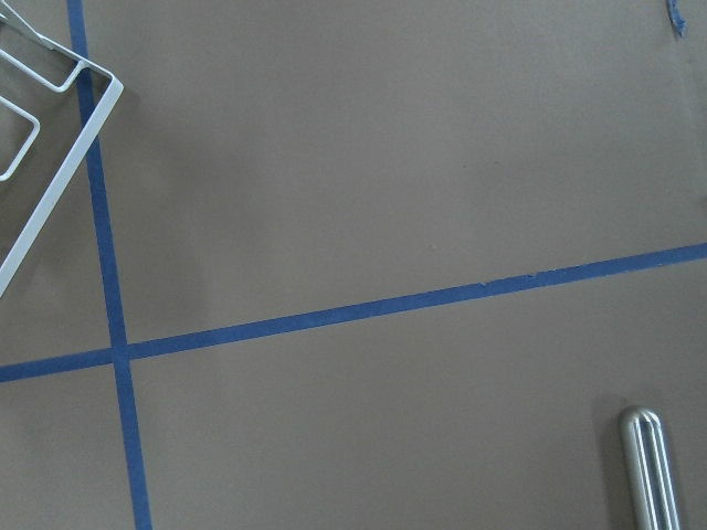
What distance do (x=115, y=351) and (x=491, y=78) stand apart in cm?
30.1

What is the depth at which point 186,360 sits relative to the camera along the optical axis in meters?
0.321

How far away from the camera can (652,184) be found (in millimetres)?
341

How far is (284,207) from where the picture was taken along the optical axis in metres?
0.332

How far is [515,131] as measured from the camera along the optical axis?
0.342 metres

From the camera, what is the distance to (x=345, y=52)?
0.343 metres

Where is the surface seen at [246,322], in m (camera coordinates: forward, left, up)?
(0.325, 0.068, -0.035)

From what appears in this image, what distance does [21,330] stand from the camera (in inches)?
12.58

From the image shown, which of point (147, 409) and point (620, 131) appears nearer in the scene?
point (147, 409)

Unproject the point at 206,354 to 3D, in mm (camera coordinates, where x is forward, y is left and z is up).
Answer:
(322, 93, -55)

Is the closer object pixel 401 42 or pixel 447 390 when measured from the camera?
pixel 447 390

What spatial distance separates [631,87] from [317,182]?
0.222 meters

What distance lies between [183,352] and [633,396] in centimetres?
28.7

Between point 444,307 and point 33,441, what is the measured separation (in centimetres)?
26.7

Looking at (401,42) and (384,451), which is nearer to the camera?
(384,451)

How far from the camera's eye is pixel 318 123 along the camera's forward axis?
0.338m

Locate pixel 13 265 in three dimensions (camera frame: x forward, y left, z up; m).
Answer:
(0.320, 0.213, 0.002)

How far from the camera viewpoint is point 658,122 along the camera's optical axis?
13.60 inches

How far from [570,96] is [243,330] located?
0.266m

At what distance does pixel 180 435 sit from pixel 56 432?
0.248 ft

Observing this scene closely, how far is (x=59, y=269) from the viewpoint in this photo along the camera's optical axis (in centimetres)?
32.4
